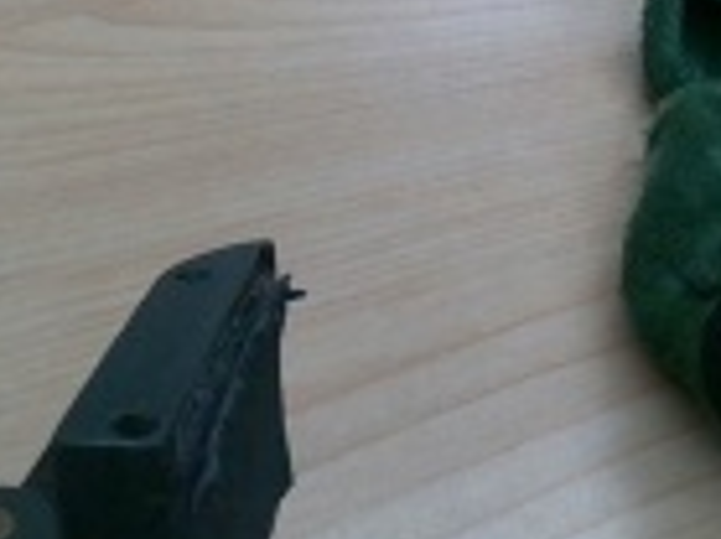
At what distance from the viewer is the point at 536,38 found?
247 millimetres

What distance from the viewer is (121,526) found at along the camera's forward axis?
0.240ft

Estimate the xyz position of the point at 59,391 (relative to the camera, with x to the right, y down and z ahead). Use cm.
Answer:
(-4.9, 2.0, 18.8)

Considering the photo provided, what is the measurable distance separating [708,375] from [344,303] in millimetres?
64

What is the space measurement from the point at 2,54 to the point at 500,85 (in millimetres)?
102

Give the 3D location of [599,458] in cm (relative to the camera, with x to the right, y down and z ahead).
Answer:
(4.1, 3.2, 19.0)

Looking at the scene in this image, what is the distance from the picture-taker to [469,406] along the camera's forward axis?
7.60 inches

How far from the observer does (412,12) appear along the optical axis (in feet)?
0.812

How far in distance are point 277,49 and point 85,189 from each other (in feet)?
0.172

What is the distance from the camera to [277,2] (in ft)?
0.806

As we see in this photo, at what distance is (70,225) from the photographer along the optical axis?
8.17 inches

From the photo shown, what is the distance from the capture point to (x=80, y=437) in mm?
73

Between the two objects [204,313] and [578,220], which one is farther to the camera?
[578,220]

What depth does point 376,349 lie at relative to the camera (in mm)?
198

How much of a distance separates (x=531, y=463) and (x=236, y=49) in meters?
0.107

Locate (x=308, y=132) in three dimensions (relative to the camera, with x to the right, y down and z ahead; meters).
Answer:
(-0.010, -0.027, 0.225)

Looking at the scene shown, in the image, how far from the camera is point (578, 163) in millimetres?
227

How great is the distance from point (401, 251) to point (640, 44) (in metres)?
0.082
